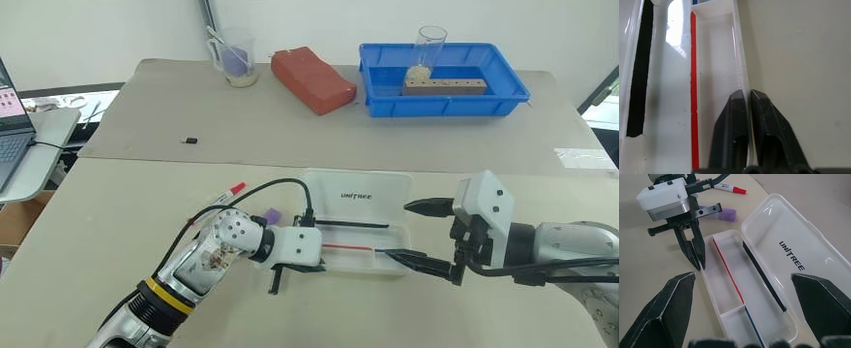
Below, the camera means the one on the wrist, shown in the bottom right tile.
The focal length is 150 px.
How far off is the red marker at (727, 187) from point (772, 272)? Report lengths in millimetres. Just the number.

247

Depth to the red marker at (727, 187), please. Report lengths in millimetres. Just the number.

356

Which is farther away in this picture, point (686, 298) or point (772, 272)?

point (772, 272)

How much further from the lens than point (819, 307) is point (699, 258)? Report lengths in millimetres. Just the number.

145

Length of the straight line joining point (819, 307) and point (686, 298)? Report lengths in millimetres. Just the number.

70

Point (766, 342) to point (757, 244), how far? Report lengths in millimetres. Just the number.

143

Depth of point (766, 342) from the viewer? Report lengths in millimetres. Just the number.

180

